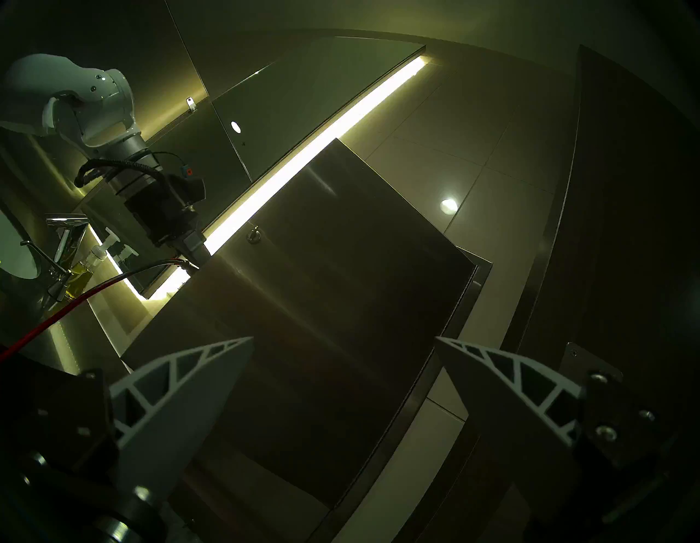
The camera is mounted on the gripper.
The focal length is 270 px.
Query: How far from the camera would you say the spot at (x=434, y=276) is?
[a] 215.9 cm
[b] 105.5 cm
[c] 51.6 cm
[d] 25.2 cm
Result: [c] 51.6 cm
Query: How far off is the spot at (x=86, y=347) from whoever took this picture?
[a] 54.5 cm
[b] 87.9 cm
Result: [a] 54.5 cm
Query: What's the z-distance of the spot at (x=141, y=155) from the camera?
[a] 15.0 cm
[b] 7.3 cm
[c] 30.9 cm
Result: [c] 30.9 cm
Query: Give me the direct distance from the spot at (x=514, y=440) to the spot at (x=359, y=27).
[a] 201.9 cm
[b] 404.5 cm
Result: [a] 201.9 cm
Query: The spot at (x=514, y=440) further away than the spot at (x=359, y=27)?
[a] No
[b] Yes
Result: [a] No
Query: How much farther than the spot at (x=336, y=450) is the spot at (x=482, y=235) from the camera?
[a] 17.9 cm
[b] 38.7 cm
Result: [a] 17.9 cm
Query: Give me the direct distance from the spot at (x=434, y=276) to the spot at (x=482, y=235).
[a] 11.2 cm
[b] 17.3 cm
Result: [b] 17.3 cm
